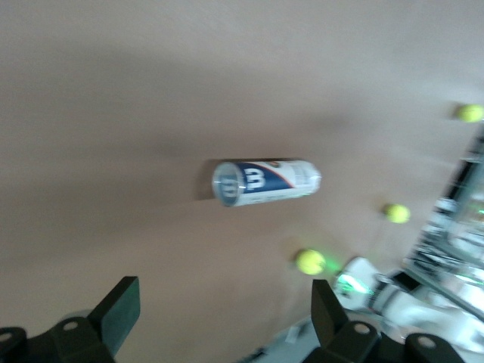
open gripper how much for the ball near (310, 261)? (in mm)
84

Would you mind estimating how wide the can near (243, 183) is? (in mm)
71

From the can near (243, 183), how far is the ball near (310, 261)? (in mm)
424

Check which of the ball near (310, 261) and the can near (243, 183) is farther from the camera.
ball

